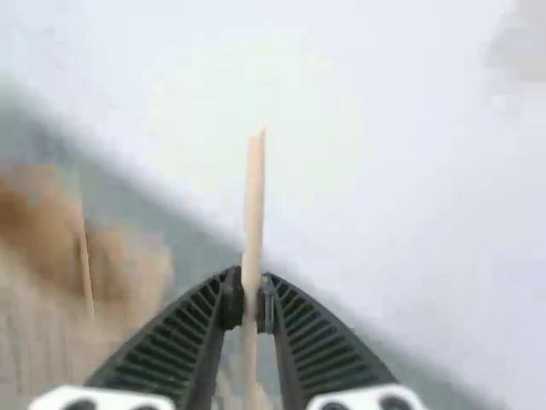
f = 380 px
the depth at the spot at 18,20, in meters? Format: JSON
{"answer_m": 0.614}

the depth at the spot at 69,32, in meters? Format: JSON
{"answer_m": 0.576}

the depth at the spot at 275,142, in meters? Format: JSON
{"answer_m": 0.496}

